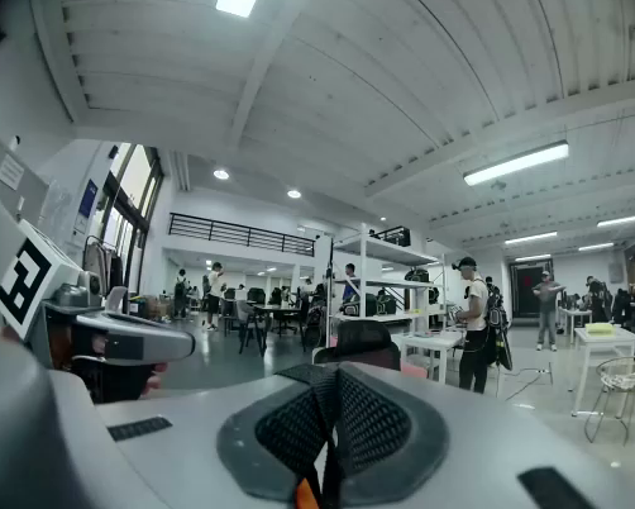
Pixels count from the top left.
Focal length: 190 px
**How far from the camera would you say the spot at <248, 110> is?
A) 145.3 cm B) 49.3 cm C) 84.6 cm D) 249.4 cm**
A) 145.3 cm

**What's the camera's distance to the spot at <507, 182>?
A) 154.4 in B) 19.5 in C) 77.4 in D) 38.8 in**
C) 77.4 in

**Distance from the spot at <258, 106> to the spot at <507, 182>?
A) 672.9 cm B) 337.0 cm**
B) 337.0 cm

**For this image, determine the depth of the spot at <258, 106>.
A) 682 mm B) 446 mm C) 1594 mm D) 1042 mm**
C) 1594 mm

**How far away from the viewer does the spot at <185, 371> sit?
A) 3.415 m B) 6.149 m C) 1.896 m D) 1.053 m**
C) 1.896 m

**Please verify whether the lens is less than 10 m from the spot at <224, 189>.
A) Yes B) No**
A) Yes

